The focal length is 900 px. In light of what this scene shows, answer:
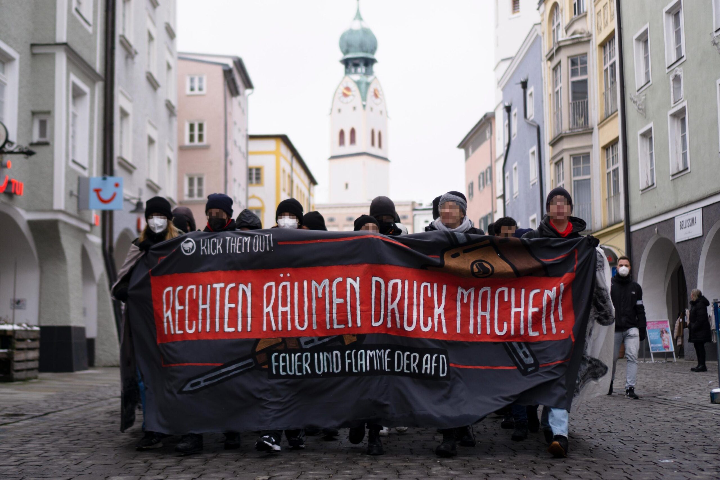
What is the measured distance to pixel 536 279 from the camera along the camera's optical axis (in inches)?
302

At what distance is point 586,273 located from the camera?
766 cm

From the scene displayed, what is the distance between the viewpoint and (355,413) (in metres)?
7.18

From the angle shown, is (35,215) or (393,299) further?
(35,215)

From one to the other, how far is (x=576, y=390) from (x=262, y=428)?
2611 mm

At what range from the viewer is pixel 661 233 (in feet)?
78.8

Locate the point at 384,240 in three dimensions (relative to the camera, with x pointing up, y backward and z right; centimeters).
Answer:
(0, -762, 21)

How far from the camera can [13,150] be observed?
54.1 feet

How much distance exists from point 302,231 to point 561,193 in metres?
2.27

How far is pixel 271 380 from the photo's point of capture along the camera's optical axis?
7.36 metres

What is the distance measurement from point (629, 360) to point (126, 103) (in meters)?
16.4

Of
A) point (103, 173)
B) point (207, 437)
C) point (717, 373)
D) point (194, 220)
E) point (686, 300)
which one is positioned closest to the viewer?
point (207, 437)

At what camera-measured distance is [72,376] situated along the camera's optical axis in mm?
17375

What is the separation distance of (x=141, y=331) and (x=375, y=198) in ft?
8.66

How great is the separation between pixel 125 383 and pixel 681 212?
58.4 feet

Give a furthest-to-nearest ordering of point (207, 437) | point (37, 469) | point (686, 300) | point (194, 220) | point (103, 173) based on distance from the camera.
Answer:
point (686, 300) > point (103, 173) > point (194, 220) > point (207, 437) > point (37, 469)

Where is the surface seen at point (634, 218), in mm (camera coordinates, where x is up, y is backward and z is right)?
(625, -26359, 8032)

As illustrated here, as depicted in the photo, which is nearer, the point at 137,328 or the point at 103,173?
the point at 137,328

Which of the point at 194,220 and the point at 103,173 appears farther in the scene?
the point at 103,173

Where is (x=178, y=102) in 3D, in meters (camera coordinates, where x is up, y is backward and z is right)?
(7.36, -48.31, -9.75)

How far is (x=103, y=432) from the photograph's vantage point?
8.80 metres

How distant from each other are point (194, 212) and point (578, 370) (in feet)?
136

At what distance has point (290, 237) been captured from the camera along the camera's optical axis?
7762 mm
